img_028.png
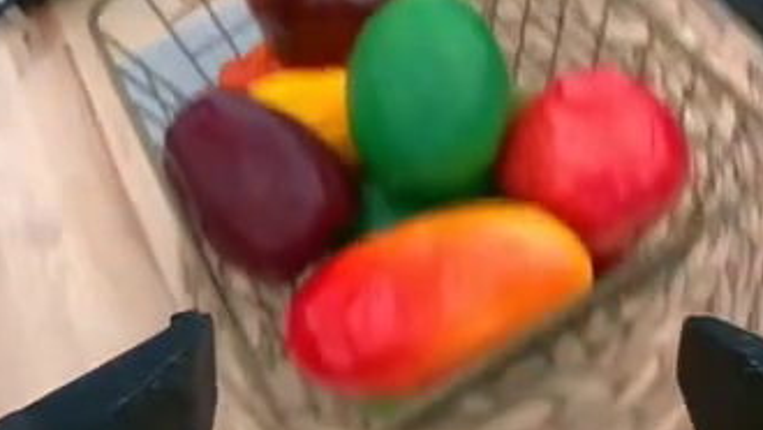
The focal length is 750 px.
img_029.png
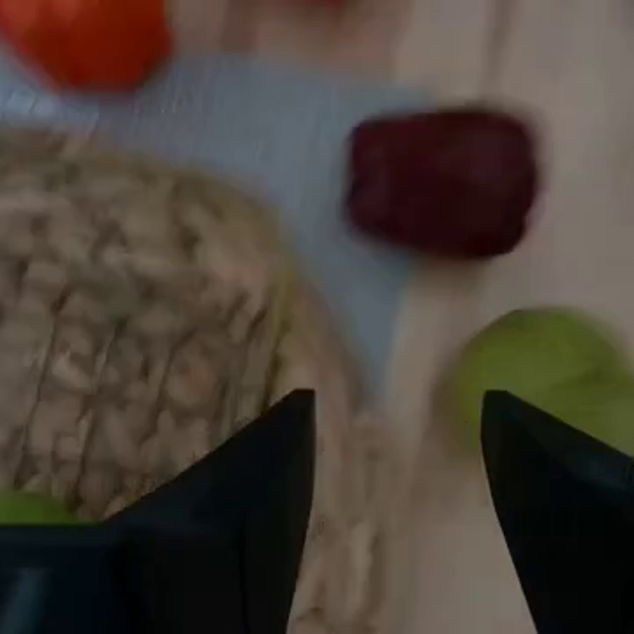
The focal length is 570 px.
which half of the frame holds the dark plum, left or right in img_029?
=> right
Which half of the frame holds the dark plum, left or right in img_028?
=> left
